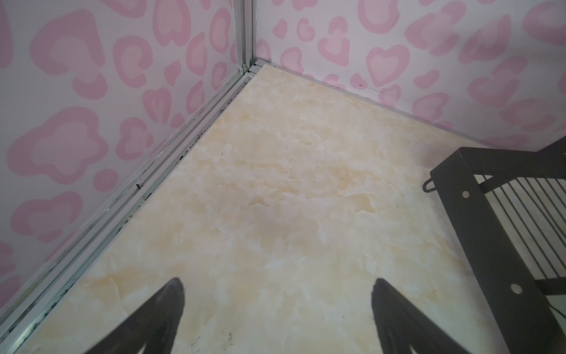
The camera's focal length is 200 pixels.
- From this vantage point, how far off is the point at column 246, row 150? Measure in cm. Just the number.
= 31.6
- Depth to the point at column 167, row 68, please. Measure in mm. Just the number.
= 311
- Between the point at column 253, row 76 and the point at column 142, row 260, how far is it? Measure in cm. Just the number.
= 37.7
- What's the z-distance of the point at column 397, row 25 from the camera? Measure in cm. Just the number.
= 33.4
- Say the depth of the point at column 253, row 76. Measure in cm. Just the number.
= 43.5
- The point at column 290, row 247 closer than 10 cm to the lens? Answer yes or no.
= No
